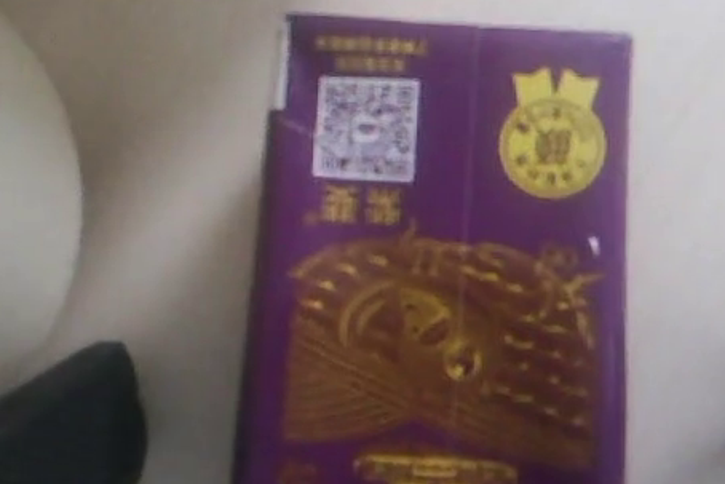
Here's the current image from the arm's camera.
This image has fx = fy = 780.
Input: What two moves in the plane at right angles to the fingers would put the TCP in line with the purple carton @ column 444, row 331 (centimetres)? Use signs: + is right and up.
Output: [+0, +3]
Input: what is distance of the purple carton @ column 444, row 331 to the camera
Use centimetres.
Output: 10
